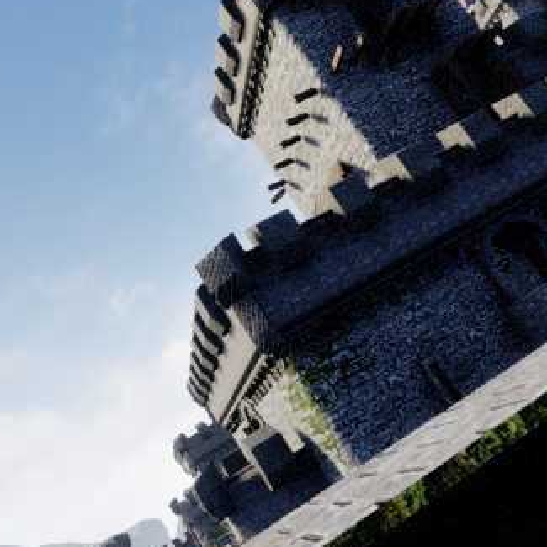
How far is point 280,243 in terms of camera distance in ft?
60.1

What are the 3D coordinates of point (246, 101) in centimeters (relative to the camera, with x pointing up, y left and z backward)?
(1039, 176, -3579)

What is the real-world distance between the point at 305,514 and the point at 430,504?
0.70 meters

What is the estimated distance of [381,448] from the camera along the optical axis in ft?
56.0

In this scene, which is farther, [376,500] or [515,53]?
[515,53]

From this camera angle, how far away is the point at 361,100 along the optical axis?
28650 millimetres

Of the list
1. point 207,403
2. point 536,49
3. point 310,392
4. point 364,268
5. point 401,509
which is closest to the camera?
point 401,509

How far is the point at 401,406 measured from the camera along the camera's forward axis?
17768 mm

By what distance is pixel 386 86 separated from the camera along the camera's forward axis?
1152 inches

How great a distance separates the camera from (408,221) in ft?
66.1

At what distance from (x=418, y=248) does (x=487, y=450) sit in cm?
1887

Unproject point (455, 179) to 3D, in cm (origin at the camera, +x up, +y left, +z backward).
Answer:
(329, -670, -2122)

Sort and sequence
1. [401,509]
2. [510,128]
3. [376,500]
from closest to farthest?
1. [401,509]
2. [376,500]
3. [510,128]

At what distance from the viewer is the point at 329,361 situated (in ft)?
59.0

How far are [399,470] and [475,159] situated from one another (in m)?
21.7

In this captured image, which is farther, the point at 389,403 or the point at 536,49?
the point at 536,49

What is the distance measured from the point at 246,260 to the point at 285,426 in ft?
25.4

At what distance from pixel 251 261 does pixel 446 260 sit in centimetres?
731

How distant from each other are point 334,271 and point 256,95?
19702 mm

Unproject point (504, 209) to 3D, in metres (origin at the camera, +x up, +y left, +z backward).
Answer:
(2.17, -8.53, -21.16)

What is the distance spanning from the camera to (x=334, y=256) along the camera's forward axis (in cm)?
1906

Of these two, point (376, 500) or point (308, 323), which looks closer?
point (376, 500)

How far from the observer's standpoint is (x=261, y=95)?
34645 mm
